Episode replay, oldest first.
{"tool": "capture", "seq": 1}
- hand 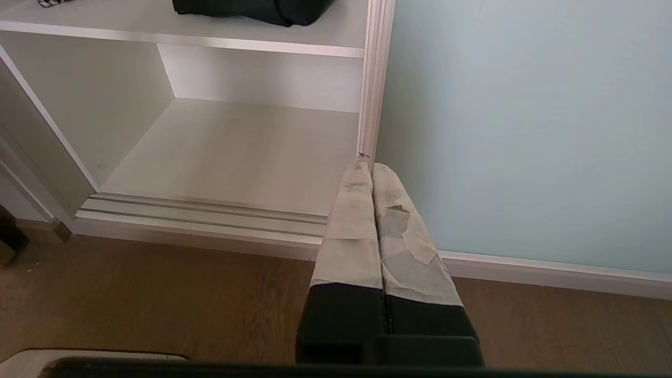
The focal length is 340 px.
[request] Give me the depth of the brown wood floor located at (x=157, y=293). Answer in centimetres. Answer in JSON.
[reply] {"value_cm": 81.2}
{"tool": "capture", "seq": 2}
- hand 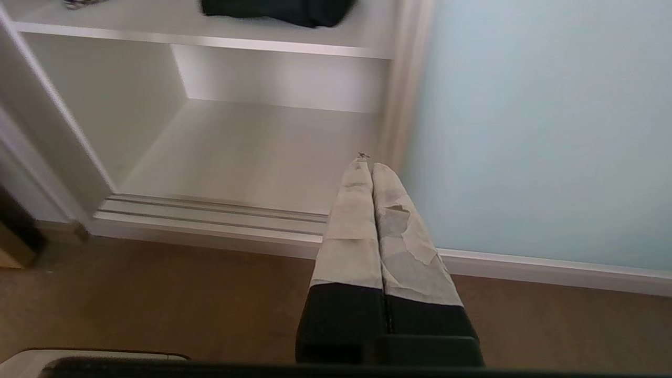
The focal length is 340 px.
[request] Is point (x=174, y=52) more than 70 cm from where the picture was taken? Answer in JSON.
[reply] {"value": true}
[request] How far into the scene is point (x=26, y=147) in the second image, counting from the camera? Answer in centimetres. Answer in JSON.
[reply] {"value_cm": 68.4}
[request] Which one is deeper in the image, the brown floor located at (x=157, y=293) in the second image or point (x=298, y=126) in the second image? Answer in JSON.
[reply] {"value": "point (x=298, y=126) in the second image"}
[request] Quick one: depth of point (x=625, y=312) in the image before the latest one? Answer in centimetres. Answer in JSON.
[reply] {"value_cm": 79.6}
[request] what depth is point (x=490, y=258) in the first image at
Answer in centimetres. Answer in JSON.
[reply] {"value_cm": 78.5}
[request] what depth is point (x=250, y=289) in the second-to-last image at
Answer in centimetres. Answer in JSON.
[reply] {"value_cm": 82.4}
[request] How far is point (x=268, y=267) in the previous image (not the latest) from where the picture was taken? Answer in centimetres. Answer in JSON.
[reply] {"value_cm": 86.3}
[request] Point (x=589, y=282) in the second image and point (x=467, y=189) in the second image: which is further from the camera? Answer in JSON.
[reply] {"value": "point (x=589, y=282) in the second image"}
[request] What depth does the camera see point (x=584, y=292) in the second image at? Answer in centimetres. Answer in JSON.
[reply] {"value_cm": 83.2}
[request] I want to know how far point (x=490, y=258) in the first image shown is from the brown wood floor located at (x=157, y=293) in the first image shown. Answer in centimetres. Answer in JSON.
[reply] {"value_cm": 78.9}
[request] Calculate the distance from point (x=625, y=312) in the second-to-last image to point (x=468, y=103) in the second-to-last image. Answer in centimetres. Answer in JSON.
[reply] {"value_cm": 70.3}
